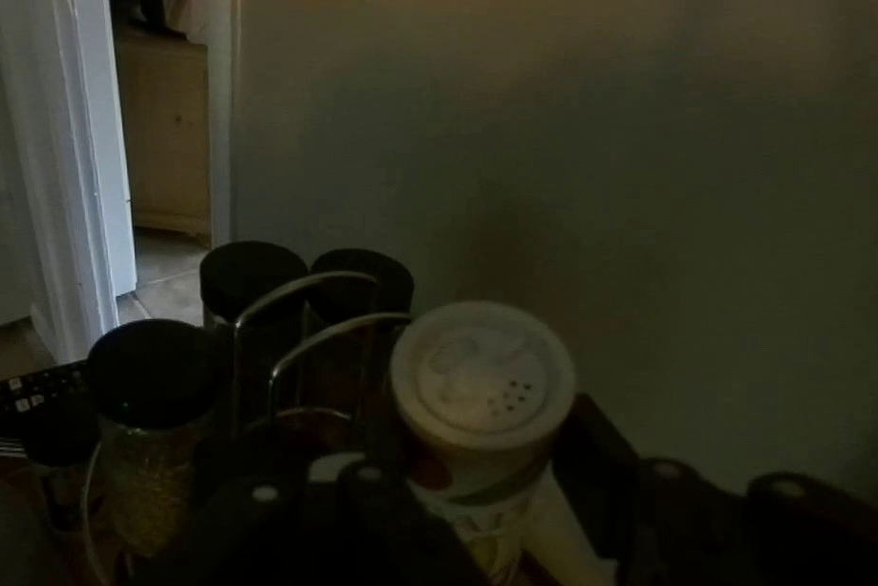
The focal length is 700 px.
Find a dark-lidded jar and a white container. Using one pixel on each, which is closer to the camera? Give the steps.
Dark-lidded jar: at (156, 376), depth ~ 23.7 cm
White container: at (483, 369), depth ~ 16.2 cm
Depths: 16.2 < 23.7
Closer to the camera: white container
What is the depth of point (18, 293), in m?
1.747
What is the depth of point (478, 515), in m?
0.168
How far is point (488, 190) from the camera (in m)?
0.423
